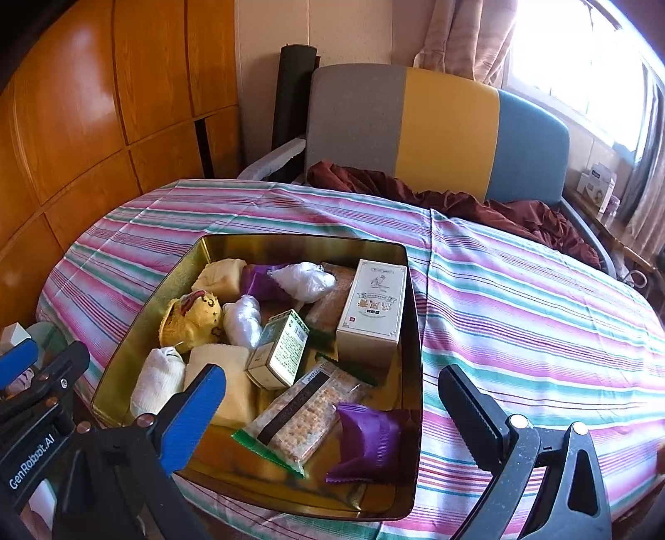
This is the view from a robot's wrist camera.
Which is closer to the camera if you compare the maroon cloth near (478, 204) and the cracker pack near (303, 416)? cracker pack
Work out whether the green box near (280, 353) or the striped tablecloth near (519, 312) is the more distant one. striped tablecloth
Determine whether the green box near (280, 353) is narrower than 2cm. no
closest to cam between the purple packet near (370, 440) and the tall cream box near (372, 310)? purple packet
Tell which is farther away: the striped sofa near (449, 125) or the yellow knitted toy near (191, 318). striped sofa
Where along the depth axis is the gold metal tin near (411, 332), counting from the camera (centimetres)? 21.3
